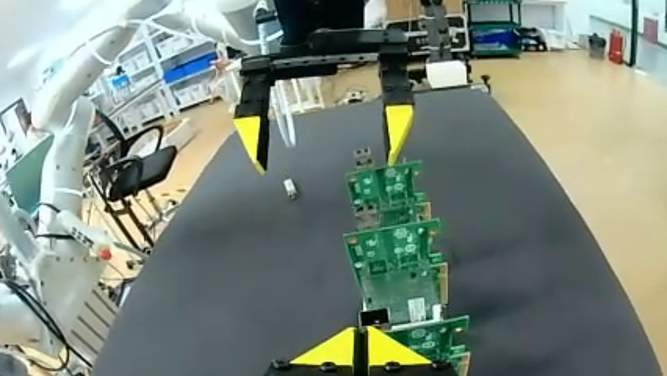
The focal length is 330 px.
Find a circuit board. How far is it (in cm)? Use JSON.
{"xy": [400, 270], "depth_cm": 24.1}
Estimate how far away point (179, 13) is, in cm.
46.8
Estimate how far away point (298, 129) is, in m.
0.75
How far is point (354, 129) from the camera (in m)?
0.69
